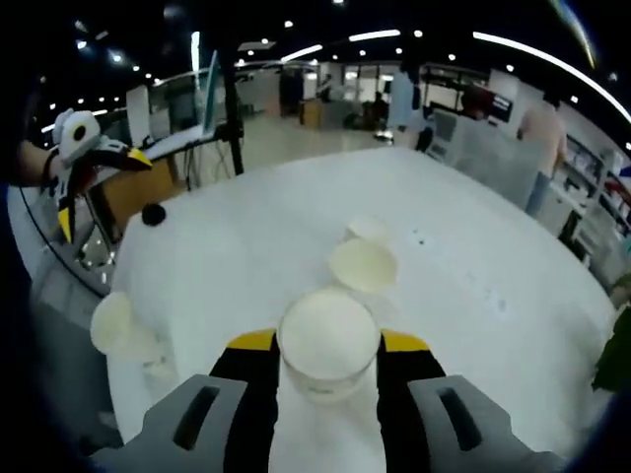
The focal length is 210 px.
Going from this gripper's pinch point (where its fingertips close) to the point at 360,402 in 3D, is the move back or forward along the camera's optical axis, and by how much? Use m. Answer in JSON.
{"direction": "forward", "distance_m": 0.042}

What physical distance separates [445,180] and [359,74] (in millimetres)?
4925

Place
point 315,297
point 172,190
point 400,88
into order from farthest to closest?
point 400,88 → point 172,190 → point 315,297

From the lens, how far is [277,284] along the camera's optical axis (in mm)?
291

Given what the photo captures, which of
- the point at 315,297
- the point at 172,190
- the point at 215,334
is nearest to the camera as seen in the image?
the point at 315,297

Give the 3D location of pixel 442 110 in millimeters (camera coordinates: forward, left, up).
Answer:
(1506, -1120, 1249)

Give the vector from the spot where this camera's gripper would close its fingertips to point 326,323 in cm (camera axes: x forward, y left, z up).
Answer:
(-2.6, 1.1, 1.3)

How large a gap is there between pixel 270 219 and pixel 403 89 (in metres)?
2.110

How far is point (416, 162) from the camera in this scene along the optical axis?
78.1 cm

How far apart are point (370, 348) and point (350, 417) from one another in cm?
14.5

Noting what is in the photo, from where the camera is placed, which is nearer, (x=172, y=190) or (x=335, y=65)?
(x=172, y=190)

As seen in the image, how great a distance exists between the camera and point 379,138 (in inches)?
163.54

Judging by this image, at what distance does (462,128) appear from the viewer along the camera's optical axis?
2.310 feet

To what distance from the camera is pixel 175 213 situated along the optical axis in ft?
1.414

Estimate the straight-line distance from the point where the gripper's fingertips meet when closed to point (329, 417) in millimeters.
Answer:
129

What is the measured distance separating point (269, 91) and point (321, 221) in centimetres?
537.8

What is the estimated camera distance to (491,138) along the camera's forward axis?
1.986ft

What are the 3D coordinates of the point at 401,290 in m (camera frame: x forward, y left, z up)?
(0.289, -0.112, -0.074)

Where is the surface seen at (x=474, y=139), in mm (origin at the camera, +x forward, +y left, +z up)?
(674, -658, 446)

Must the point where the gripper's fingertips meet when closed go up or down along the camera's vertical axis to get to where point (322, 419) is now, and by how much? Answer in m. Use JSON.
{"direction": "down", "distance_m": 0.127}

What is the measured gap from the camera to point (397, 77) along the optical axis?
157.6 centimetres

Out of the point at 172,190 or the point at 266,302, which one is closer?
the point at 266,302

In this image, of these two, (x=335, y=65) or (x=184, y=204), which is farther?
(x=335, y=65)

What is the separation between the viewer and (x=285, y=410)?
160mm

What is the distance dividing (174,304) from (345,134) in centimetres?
478.4

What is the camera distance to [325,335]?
9.6cm

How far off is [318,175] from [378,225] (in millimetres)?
372
